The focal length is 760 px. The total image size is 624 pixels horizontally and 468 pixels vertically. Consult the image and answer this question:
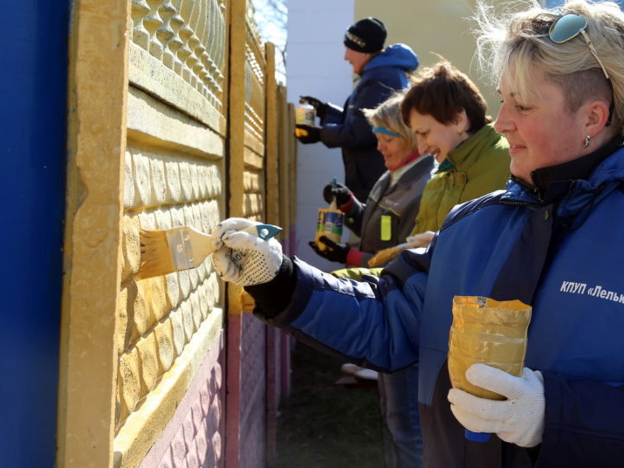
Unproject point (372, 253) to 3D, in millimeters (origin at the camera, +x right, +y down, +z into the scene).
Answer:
(296, 96, 3715)

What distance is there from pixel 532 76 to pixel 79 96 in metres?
0.94

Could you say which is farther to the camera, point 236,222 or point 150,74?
point 236,222

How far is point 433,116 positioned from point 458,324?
69.2 inches

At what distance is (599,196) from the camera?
1.54 m

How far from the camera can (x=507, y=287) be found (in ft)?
5.20

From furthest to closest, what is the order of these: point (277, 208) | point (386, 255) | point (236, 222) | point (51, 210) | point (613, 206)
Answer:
point (277, 208) > point (386, 255) > point (236, 222) > point (613, 206) > point (51, 210)

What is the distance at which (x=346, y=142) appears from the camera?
5293 mm

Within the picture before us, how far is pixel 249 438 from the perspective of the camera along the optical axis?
3721 millimetres

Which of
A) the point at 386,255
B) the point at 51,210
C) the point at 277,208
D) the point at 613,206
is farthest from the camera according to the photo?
the point at 277,208

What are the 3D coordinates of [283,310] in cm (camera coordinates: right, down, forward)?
(-7, 19, 187)

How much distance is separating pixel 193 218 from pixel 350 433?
345cm

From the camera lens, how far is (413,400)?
11.0 ft

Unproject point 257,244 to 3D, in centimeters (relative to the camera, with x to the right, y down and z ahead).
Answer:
(-13, 2, 179)

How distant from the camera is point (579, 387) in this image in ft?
4.54

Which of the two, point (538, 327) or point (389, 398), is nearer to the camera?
point (538, 327)

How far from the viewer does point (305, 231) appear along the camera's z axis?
7.68 meters

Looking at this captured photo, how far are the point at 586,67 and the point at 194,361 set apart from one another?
4.29 feet

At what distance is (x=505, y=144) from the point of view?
2.92 metres

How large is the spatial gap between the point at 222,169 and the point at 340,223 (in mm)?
1398

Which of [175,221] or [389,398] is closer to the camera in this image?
[175,221]

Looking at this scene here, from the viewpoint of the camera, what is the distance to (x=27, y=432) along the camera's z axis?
1.21 metres

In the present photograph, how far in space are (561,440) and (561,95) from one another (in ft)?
2.34
